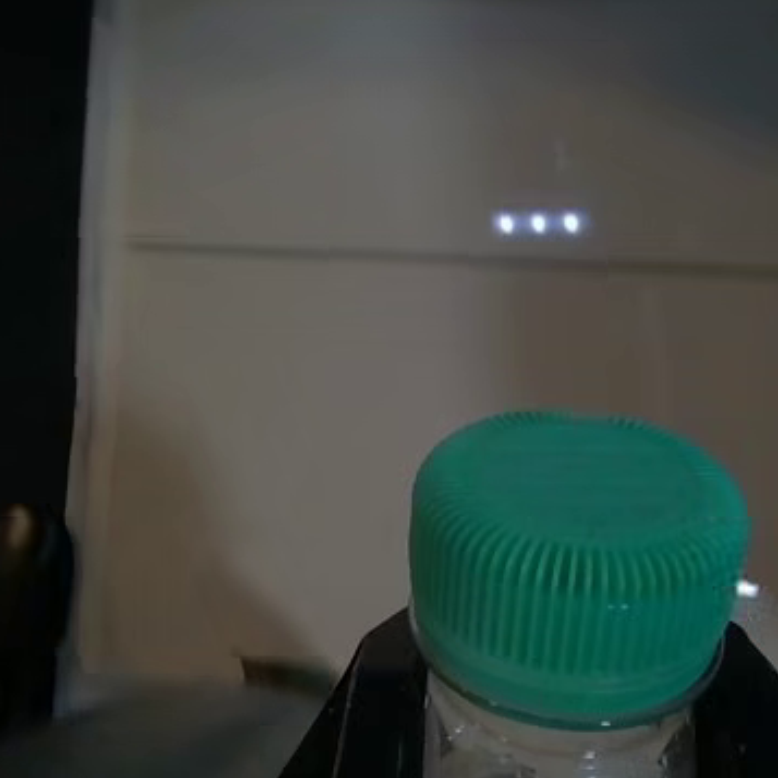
Before I do anything, I need to know how wide the green ribbed cap at <582, 541> is.

2.7 cm.

